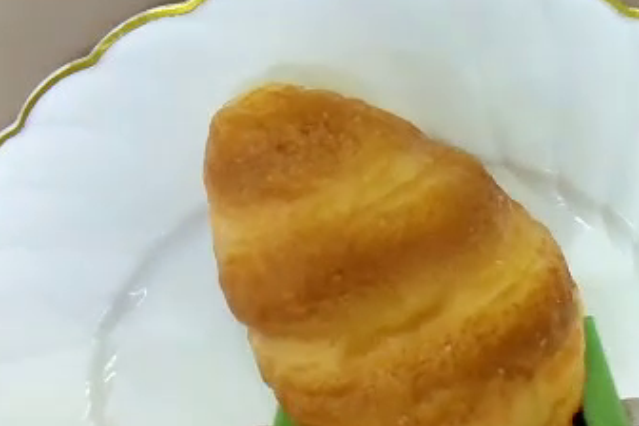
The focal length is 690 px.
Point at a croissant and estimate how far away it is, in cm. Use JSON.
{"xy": [409, 303], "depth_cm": 10.3}
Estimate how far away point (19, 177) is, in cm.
11.9
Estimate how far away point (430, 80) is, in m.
0.119
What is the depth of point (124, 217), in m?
0.126
